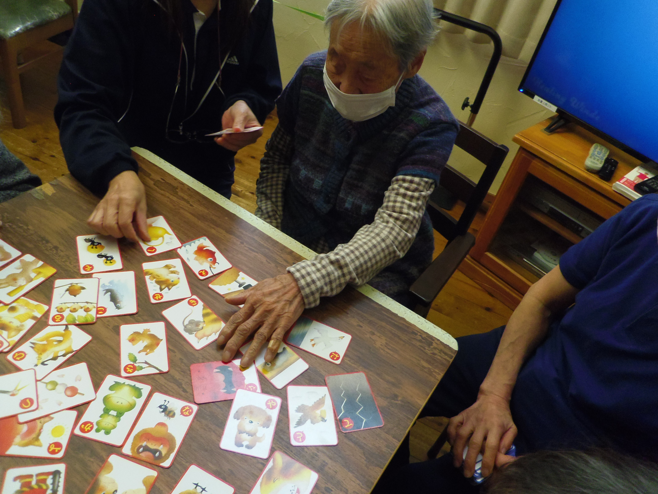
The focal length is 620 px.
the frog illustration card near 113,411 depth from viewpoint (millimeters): 818
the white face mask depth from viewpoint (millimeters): 1105
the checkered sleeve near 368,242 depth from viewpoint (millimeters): 1062
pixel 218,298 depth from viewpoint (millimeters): 983
